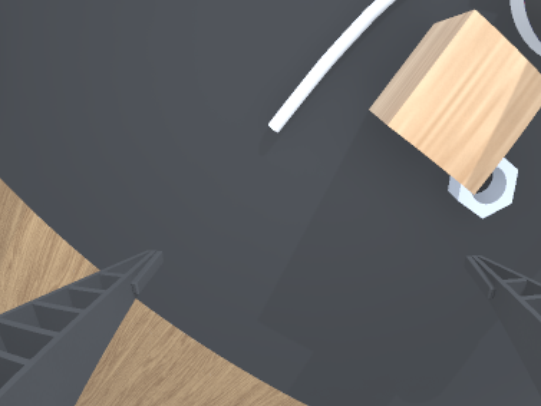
Taking depth into account, the block at pixel (464,98) and point (42,35) are 23 cm apart.
Taking depth into account, the nut at pixel (491,194) and point (109,125) are 21 cm apart.
Taking depth into account, point (366,20) and point (465,323) are 19 cm apart.
